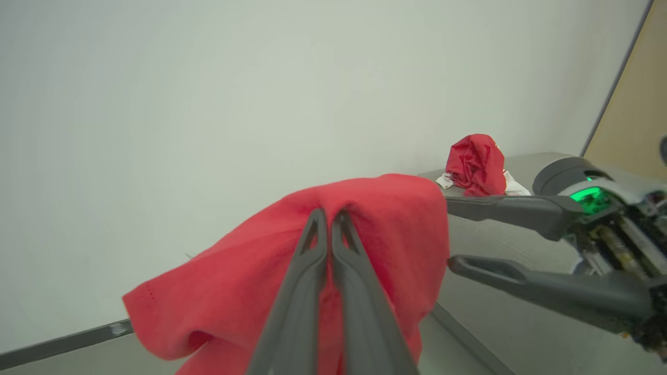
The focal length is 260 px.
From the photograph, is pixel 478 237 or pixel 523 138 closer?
pixel 478 237

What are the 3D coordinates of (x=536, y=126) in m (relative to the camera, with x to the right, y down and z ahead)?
(0.904, -0.243, 1.115)

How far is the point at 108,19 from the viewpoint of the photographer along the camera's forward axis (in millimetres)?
371

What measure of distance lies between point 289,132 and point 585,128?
1.758m

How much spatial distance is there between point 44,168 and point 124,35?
0.859 ft

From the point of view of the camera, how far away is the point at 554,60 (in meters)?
0.976

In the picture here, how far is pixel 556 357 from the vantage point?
412mm

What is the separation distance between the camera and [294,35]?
1.664 ft

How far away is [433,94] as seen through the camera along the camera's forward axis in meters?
0.746

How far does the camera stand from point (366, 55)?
0.597 m

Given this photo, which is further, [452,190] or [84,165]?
[452,190]

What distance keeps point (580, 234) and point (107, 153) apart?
62.9 cm

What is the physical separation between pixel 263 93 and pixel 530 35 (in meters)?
0.927

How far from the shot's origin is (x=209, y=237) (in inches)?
23.83

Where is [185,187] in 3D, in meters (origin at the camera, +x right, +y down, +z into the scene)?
(-0.305, 0.013, 0.534)

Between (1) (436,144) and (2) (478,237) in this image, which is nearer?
(2) (478,237)

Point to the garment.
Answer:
(385, 219)

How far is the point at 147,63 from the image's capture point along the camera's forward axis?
0.420m
